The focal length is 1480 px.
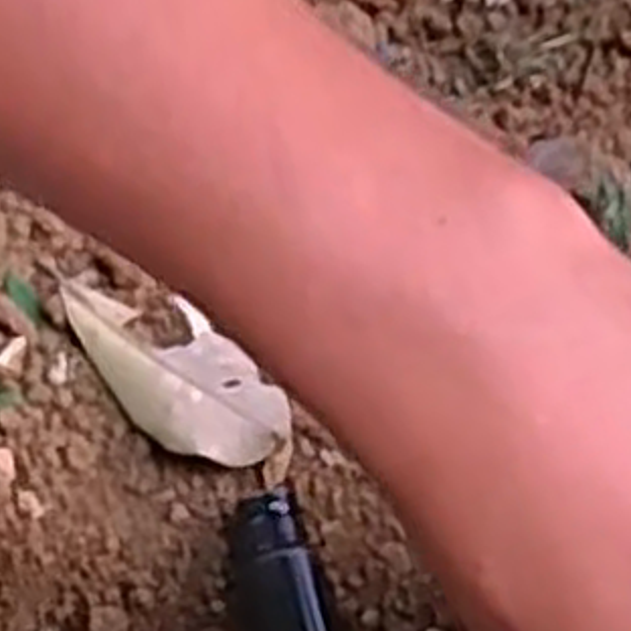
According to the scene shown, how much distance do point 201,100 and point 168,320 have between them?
0.372 metres

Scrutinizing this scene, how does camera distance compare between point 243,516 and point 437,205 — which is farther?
point 243,516

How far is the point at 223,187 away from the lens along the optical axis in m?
0.236

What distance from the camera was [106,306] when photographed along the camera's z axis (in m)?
0.604

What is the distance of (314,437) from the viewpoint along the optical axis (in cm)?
57.1

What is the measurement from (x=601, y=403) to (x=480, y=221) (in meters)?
0.036

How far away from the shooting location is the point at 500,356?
9.38 inches

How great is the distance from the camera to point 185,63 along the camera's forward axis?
0.795 feet

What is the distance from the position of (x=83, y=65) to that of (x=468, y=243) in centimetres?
6.6

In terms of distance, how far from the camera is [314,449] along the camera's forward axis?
56.8 centimetres

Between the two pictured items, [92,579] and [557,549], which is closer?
[557,549]

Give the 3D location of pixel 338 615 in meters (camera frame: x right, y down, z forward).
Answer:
(0.008, 0.109, 0.534)

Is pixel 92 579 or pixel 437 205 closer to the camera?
pixel 437 205

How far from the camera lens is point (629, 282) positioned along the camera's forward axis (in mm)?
255

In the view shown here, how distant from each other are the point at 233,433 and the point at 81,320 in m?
0.087

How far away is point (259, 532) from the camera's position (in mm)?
532

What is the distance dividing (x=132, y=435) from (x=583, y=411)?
0.359m

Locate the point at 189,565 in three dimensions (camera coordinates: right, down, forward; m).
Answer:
(-0.047, 0.094, 0.553)

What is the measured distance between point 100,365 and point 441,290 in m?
0.368

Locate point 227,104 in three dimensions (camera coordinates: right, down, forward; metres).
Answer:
(-0.014, -0.033, 0.241)

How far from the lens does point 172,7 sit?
24.6 centimetres
